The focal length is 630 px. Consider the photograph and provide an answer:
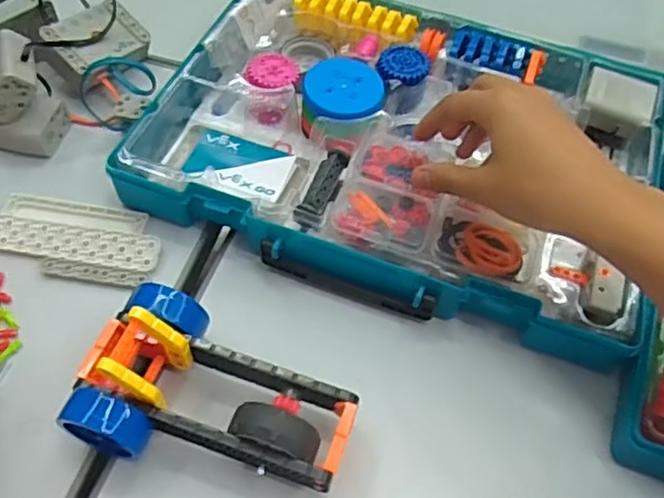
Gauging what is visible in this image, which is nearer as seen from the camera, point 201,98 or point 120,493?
point 120,493

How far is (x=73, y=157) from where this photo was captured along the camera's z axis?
0.49 metres

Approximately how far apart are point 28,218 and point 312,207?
0.654 feet

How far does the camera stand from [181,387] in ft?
1.29

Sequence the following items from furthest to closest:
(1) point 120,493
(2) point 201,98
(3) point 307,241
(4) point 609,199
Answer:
(2) point 201,98
(3) point 307,241
(1) point 120,493
(4) point 609,199

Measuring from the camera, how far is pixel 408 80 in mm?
484

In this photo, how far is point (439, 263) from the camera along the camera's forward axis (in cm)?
40.4

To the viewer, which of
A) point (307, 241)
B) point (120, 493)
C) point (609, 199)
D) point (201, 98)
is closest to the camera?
point (609, 199)

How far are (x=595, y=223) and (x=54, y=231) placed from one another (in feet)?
1.13

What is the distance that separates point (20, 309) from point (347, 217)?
0.729 feet

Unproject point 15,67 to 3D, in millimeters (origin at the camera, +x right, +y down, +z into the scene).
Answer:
(-221, -127, 442)

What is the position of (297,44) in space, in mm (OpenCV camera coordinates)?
(-29, -171, 530)

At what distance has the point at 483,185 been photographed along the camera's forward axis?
35.8 cm

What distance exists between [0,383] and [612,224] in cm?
36.0

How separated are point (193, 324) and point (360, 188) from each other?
149 mm

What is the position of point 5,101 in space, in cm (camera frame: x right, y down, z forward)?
(-23.1, -10.4, 44.8)

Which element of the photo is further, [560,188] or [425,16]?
[425,16]

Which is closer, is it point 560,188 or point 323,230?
point 560,188

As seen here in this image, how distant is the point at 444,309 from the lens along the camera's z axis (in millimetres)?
407

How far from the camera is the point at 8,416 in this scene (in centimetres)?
37.4

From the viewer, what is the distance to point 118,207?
0.46 metres

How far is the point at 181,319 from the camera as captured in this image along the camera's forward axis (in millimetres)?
373

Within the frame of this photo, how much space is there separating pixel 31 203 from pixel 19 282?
0.06 metres
